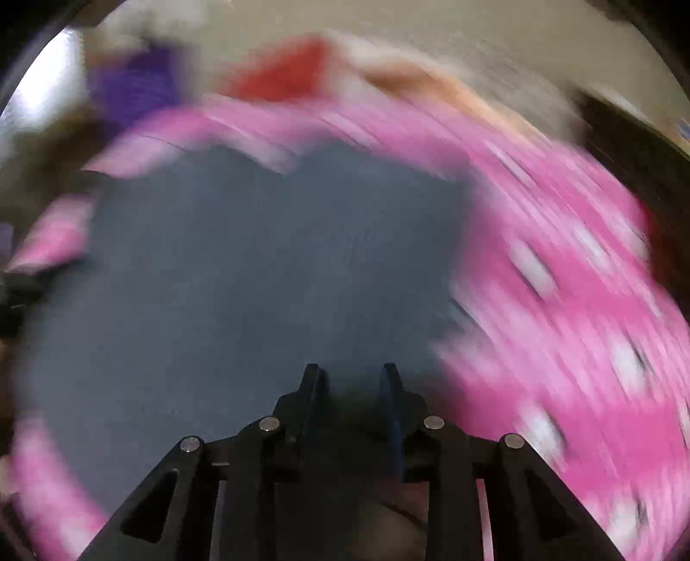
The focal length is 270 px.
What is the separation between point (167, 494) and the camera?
4.6 centimetres

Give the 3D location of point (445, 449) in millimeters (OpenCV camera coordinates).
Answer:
(28, 41, 64)

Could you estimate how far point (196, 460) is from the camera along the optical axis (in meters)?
0.057

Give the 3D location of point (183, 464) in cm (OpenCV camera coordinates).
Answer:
(-4.6, 4.5, 5.5)

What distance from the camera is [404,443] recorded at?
7.3cm

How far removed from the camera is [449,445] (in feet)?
0.216

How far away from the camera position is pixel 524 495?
4.3cm

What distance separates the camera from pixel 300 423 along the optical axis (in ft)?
0.269

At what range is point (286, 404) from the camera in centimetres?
9.4

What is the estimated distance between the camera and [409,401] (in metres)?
0.094

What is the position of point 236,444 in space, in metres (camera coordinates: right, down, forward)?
(-0.033, 0.041, 0.066)

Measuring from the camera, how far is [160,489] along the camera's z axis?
0.045 m
